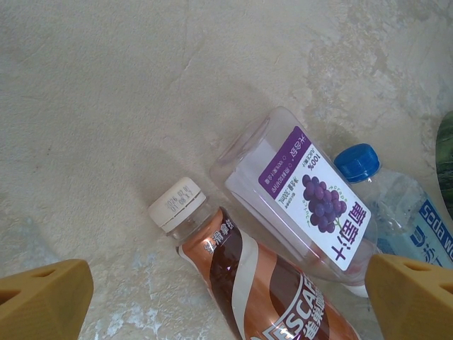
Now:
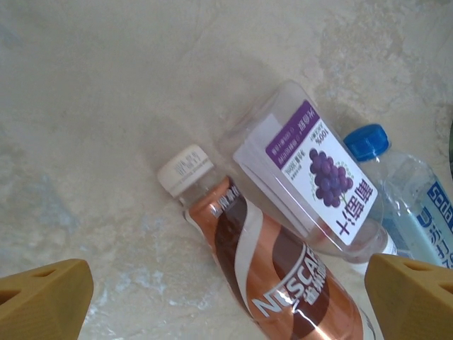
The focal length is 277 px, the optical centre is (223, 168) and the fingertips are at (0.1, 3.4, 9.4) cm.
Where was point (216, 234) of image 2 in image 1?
[211, 270]
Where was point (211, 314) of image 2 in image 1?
out of view
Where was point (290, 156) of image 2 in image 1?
[283, 185]
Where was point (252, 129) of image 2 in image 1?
[243, 157]
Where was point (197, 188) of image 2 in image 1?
[190, 222]
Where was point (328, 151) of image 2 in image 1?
[320, 176]
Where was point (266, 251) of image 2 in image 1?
[263, 285]
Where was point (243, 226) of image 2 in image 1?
[239, 260]
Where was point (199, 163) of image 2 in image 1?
[191, 198]
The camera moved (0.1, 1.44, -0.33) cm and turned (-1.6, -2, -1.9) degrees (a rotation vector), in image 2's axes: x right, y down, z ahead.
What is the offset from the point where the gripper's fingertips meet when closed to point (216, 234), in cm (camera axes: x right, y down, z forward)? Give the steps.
In image 1: (211, 270)
Lens distortion: small
With the camera's turn undone = (211, 270) rotated by (1.6, 2, 1.9) degrees = (218, 261)
Parallax in y = 261 - 234 = 27 px
Pixels from centre = 261 - 168 = 93 px
Depth = (focal length × move down - pixels from centre × move ahead) / parallax = (277 × 1.44 - 93 × (-0.33)) / 27 = (398.88 - (-30.69)) / 27 = 429.57 / 27 = 15.9 cm
Right of the camera = (x - centre x) × depth / focal length = (216 - 223) × 15.9 / 277 = -0.4 cm
Down from the camera = (y - centre y) × depth / focal length = (234 - 168) × 15.9 / 277 = 3.8 cm
Offset = (right, down, depth) - fingertips = (-0.4, 3.8, 15.9) - (0.1, 3.4, 9.4) = (-0.5, 0.4, 6.5) cm
Would the fingertips close on that exact spot? no
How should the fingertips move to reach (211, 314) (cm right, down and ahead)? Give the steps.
In image 1: out of view, so can't triangulate
Estimated depth ≈ 18.5 cm
Right of the camera = (x - centre x) × depth / focal length = (211 - 223) × 18.5 / 277 = -0.8 cm
Down from the camera = (y - centre y) × depth / focal length = (314 - 168) × 18.5 / 277 = 9.8 cm
Offset = (right, down, depth) - fingertips = (-0.8, 9.8, 18.5) - (0.1, 3.4, 9.4) = (-0.9, 6.4, 9.1) cm
Would the fingertips close on that exact spot? no
